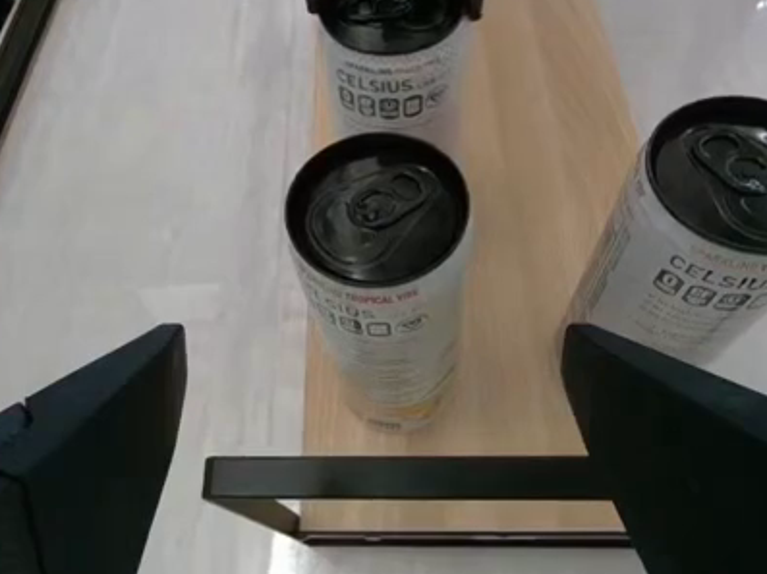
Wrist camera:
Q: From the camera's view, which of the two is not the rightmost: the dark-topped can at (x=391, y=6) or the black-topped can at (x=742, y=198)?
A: the dark-topped can
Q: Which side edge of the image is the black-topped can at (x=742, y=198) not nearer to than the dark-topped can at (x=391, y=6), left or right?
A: left
